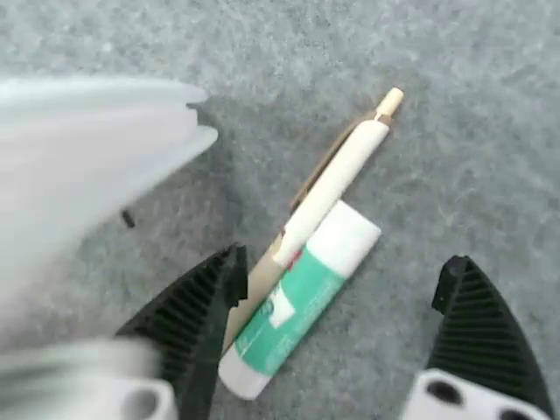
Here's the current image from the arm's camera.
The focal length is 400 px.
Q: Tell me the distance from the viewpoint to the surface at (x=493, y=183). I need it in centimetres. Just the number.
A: 15.0
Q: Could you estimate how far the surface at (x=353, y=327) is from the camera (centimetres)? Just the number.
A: 15.8
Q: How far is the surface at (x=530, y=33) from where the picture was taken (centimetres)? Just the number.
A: 14.5
